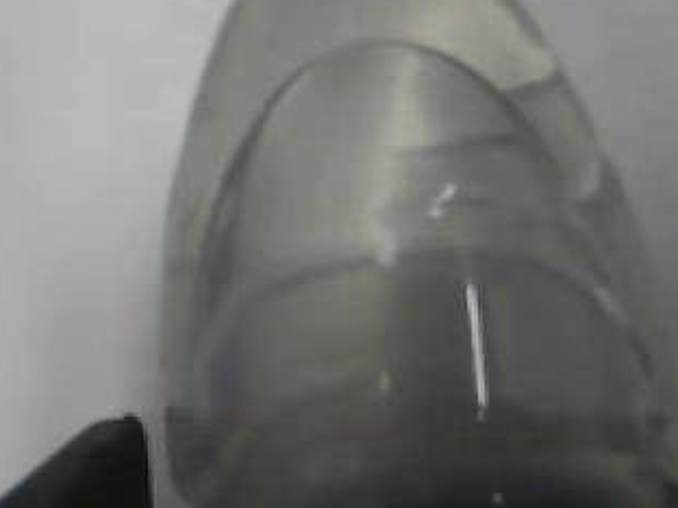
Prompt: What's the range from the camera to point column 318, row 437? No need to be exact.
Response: 144 mm

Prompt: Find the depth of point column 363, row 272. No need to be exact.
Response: 148 mm

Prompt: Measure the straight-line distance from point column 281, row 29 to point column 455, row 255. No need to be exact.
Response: 41 mm

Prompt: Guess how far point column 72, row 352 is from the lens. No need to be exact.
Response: 166 mm

